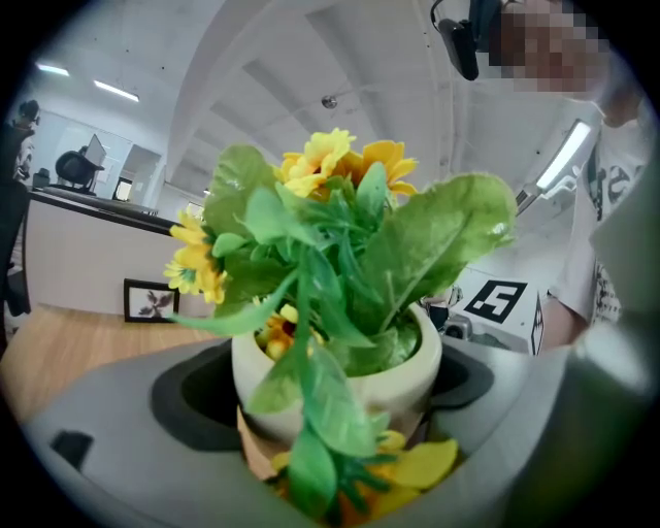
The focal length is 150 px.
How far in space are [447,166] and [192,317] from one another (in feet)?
12.07

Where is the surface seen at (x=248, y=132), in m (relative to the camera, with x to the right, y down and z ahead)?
(-1.981, -3.108, 2.822)

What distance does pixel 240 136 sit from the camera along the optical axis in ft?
9.62

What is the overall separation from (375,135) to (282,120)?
1946mm

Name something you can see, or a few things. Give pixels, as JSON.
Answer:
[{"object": "white pot", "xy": [396, 390]}]

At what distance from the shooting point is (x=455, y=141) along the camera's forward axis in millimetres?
1609

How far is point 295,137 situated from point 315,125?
2.133 ft

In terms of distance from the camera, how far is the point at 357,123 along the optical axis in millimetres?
2274

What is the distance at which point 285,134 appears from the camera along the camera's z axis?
2891 millimetres

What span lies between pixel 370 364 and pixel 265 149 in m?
4.84

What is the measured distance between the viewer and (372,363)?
70 millimetres

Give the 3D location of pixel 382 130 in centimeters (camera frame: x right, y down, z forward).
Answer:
(93.7, -239.4, 225.2)

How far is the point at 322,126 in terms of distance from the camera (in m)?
2.54

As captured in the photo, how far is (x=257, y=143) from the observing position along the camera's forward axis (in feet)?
10.57

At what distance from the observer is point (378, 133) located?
2.27m
